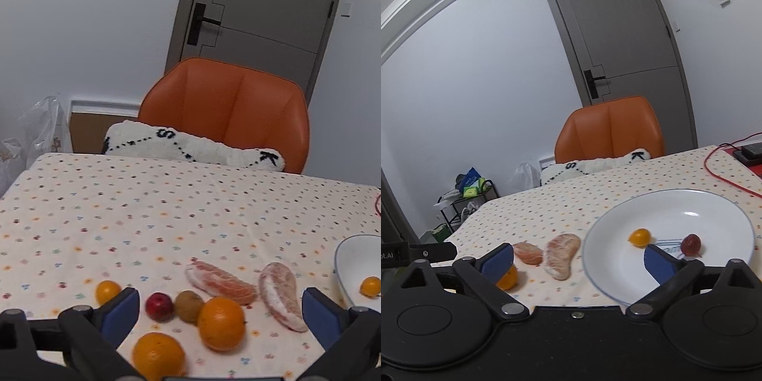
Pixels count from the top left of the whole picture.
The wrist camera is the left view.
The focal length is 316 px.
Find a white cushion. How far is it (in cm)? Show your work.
Location: (192, 146)
Edges: (104, 136), (280, 153)
Size in pixels = √((280 - 104)² + (153 - 136)²) = 177 px
Physical size ≈ 46.6 cm
Distance from the camera = focal length · physical size / size in pixels = 316 · 46.6 / 177 = 83.2 cm
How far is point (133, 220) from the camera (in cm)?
37.4
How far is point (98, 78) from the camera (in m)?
1.467
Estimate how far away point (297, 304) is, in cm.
30.2
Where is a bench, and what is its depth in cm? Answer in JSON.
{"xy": [124, 224], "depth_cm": 36.3}
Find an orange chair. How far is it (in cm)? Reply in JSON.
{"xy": [226, 112], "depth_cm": 87.4}
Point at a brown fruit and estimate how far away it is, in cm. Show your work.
Location: (189, 306)
Edges: (181, 320), (194, 292)
Size in pixels = √((194 - 181)² + (320 - 292)²) = 31 px
Physical size ≈ 2.6 cm
Distance from the camera = focal length · physical size / size in pixels = 316 · 2.6 / 31 = 26.5 cm
